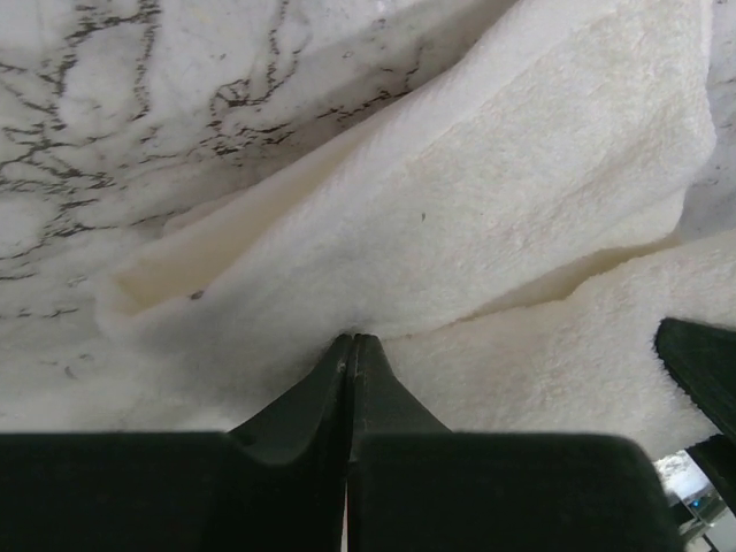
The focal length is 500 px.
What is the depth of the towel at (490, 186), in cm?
13.4
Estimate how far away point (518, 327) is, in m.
0.154
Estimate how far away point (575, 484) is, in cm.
3.2
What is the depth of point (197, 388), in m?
0.151
